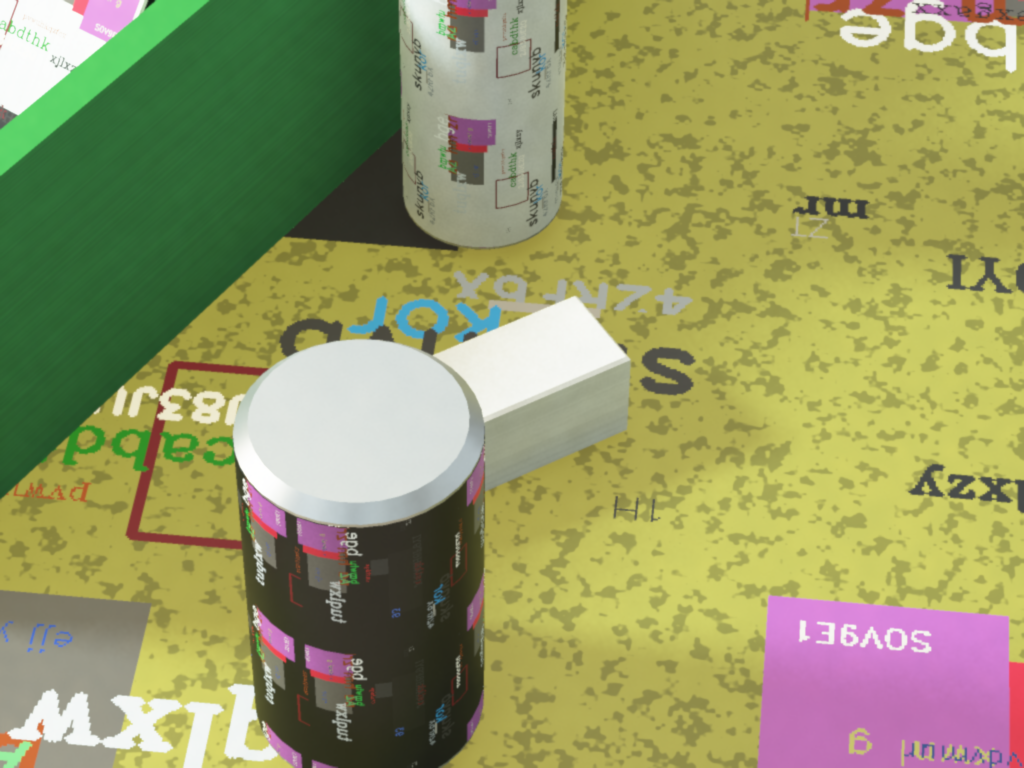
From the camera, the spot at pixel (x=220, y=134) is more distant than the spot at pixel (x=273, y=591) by 5.7 inches.
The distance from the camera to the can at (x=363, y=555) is 31.6 inches.
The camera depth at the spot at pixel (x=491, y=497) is 37.7 inches.
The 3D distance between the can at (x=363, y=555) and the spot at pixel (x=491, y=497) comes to 6.2 inches.
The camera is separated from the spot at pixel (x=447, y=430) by 31.9 inches.
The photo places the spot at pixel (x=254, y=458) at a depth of 31.6 inches.
